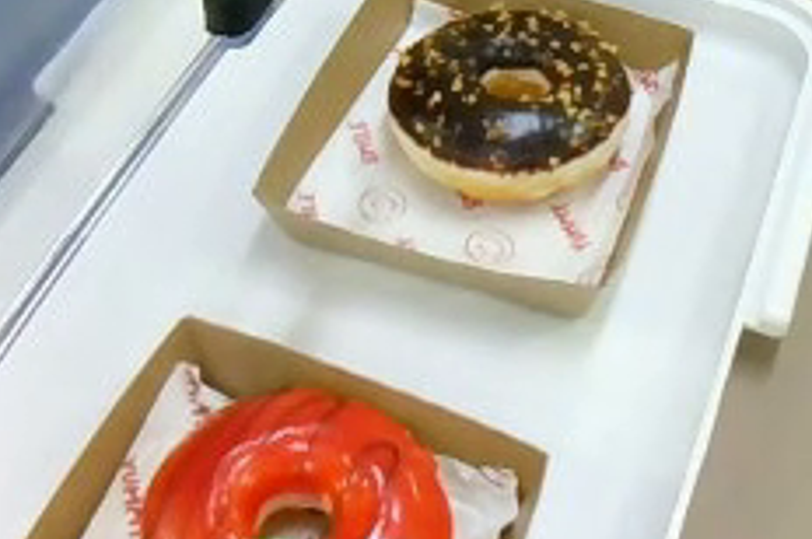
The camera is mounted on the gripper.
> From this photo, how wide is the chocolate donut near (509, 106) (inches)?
3.6 in.
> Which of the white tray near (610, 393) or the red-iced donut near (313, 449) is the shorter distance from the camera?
The red-iced donut.
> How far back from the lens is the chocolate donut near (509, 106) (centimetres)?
48.4 cm.
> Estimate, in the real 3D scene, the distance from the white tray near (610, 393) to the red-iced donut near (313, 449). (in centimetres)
11.3 cm.
